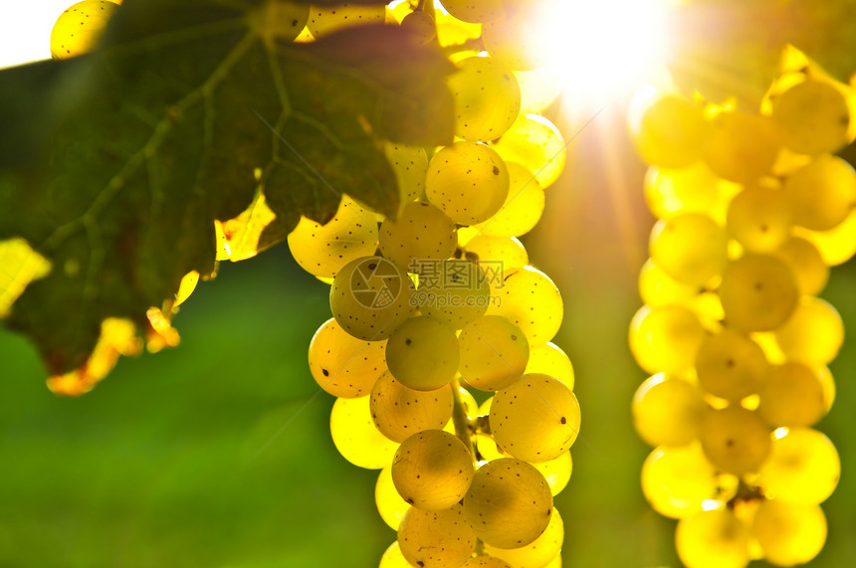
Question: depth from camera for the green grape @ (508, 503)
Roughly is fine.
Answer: Around 16cm

